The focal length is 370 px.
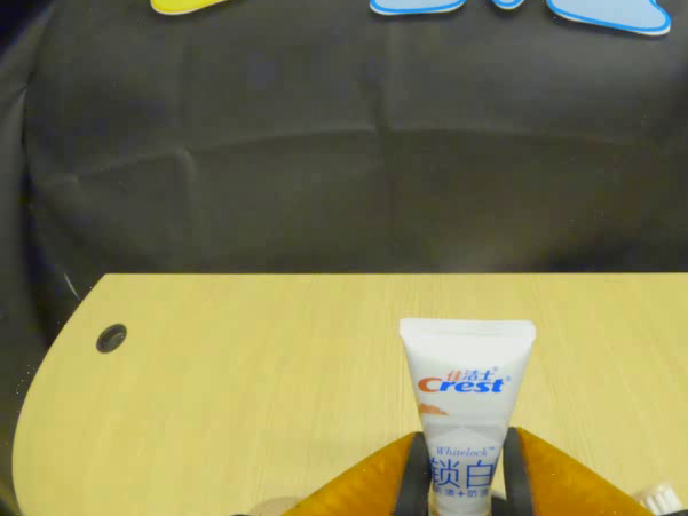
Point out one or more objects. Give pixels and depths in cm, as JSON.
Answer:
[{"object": "wooden desktop", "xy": [206, 398], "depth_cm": 37.1}]

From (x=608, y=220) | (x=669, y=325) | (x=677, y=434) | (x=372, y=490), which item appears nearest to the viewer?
(x=372, y=490)

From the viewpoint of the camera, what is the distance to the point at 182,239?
635 millimetres

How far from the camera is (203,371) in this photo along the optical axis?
40.5cm

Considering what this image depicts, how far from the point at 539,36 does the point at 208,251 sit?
0.637 m

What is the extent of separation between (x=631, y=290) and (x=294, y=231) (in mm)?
521

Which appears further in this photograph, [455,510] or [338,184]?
[338,184]

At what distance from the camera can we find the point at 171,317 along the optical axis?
49.4 cm

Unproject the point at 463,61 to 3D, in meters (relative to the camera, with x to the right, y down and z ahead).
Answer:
(0.129, -0.293, 0.394)

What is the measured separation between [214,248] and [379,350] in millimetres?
385

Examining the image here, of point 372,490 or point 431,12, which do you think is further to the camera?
point 431,12

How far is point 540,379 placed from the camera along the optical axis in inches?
12.36

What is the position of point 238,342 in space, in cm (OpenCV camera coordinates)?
(-13.7, 11.4, 43.6)

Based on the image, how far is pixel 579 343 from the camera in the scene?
1.119ft

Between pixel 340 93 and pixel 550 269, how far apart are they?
1.469ft

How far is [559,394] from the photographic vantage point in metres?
0.291

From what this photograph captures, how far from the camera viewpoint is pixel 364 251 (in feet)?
1.898

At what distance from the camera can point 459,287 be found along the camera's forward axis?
46.8 centimetres
